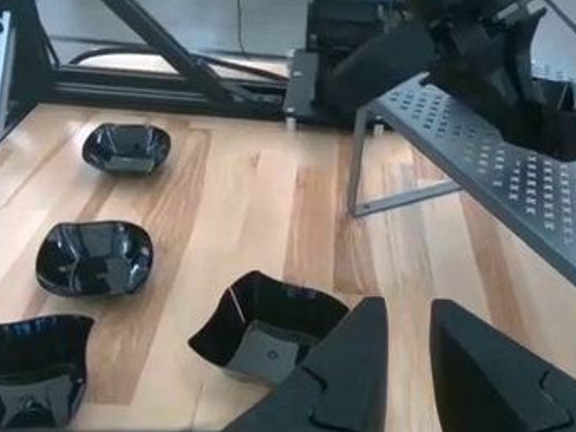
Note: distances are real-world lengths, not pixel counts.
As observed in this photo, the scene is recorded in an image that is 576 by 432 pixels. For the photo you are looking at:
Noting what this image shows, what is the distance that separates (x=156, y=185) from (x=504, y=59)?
0.381 m

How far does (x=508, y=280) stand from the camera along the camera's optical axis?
473 millimetres

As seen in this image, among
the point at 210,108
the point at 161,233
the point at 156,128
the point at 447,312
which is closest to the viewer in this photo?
the point at 447,312

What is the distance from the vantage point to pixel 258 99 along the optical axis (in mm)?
701

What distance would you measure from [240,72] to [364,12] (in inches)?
9.77

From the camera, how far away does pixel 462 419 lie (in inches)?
3.16

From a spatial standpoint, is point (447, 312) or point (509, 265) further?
point (509, 265)

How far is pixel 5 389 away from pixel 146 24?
16.91 inches

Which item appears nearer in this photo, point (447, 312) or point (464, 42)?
point (447, 312)

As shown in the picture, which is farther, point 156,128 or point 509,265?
point 156,128

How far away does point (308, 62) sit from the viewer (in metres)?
0.723

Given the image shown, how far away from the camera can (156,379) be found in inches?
15.42

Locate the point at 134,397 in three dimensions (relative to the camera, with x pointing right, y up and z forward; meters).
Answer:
(-0.101, -0.123, 0.379)

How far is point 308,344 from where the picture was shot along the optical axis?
1.346 ft

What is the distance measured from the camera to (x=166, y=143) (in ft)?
2.029

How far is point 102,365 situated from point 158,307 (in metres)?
0.063

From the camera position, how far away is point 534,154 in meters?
0.379

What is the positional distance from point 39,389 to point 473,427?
14.61 inches

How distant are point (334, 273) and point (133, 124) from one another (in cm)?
30.2

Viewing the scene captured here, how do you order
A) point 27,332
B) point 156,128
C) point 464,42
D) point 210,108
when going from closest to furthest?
point 464,42 < point 27,332 < point 156,128 < point 210,108

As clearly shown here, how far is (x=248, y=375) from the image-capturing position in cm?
38.7

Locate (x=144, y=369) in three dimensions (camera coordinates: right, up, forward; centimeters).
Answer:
(-9.9, -10.9, 39.8)

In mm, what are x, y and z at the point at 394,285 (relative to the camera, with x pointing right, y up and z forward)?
(93, -61, 467)
